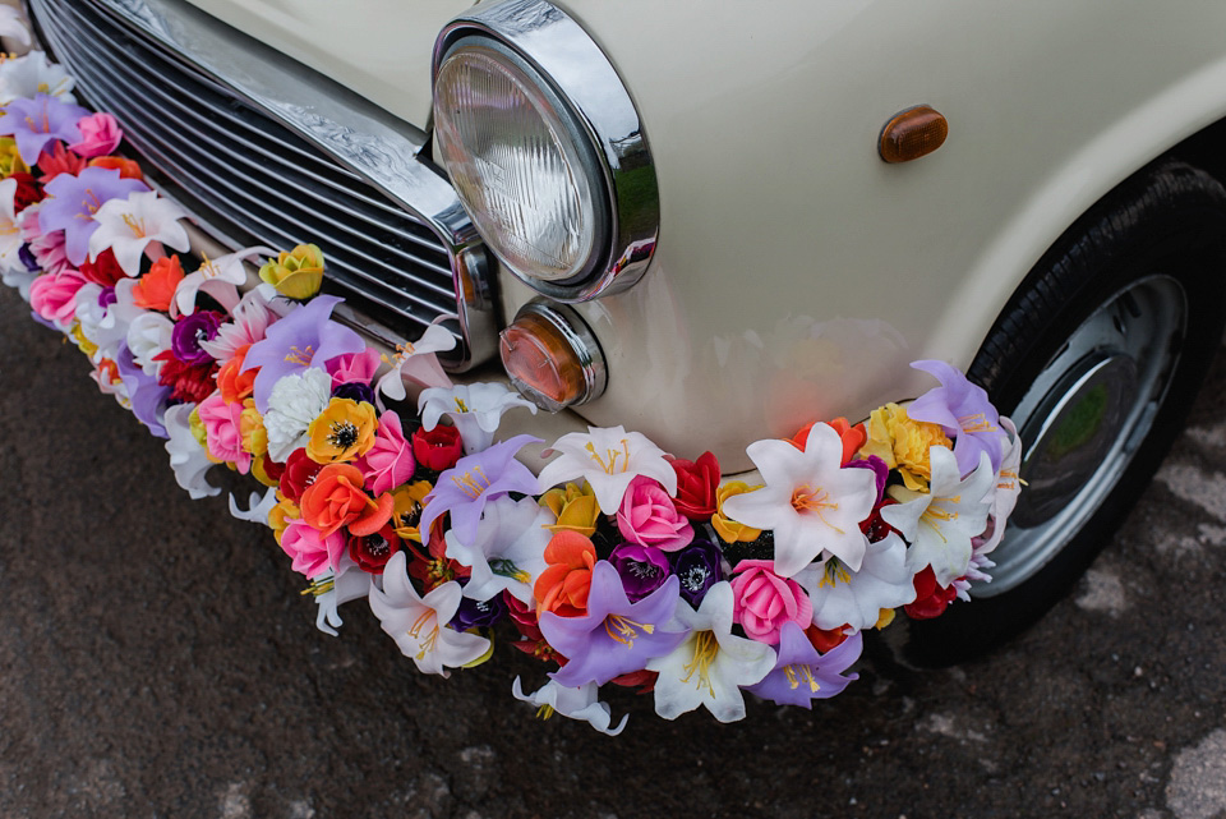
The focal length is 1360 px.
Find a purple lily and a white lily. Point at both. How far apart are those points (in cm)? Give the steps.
Purple lily: at (612, 630), depth ≈ 87.4 cm
White lily: at (807, 501), depth ≈ 86.7 cm
Gap in the image plane ≈ 15.0 cm
Depth gap = 87.4 - 86.7 = 0.7 cm
Straight-line distance = √(gap in the image plane² + depth gap²) = √(15.0² + 0.7²) = 15.0 cm
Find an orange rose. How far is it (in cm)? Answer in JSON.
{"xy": [344, 502], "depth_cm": 91.5}
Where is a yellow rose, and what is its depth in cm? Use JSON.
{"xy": [903, 443], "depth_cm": 89.5}
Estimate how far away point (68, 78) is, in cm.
132.4
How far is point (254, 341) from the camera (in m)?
1.03
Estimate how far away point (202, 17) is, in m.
1.11
